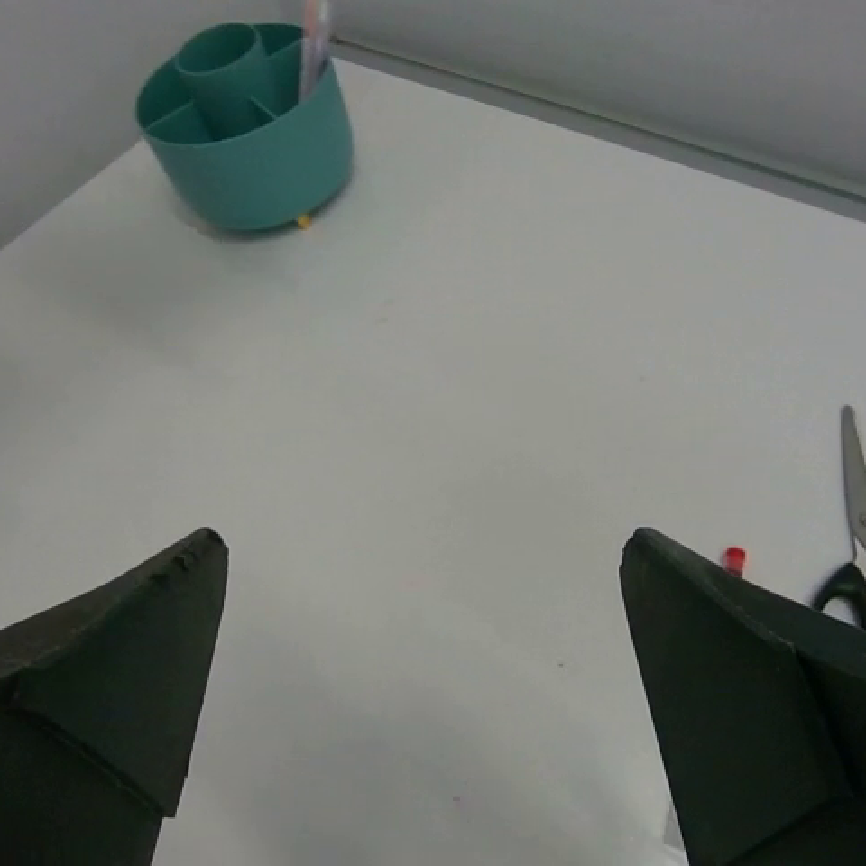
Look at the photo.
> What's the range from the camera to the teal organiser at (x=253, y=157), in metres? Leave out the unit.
0.480
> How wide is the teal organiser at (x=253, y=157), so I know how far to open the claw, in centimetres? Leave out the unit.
13.9
